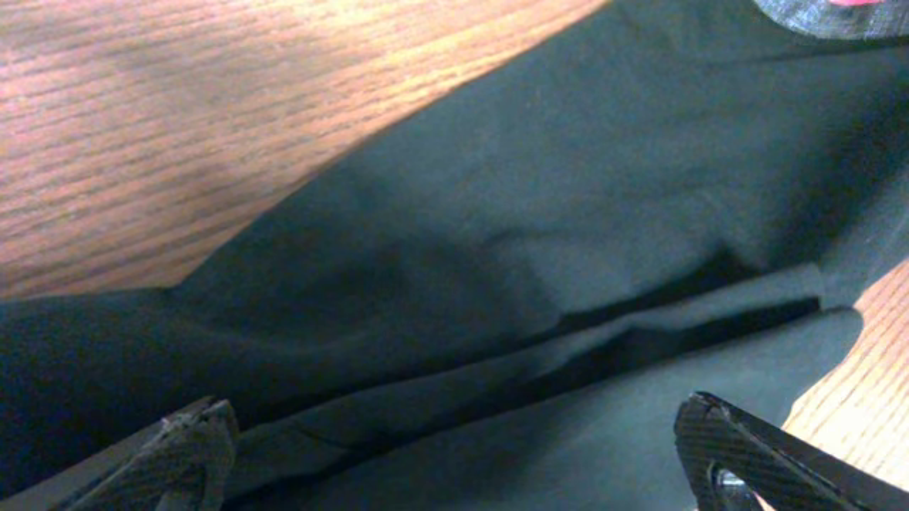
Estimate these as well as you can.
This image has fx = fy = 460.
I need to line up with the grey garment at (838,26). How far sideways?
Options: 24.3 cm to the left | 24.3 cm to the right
24.3 cm to the right
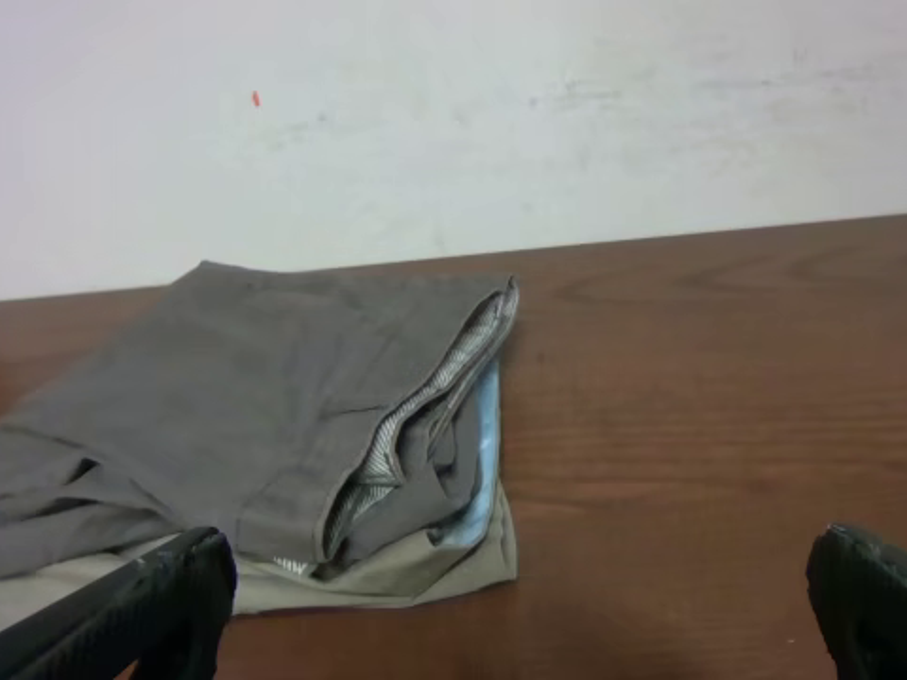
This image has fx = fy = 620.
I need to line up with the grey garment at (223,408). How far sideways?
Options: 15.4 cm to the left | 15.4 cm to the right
15.4 cm to the left
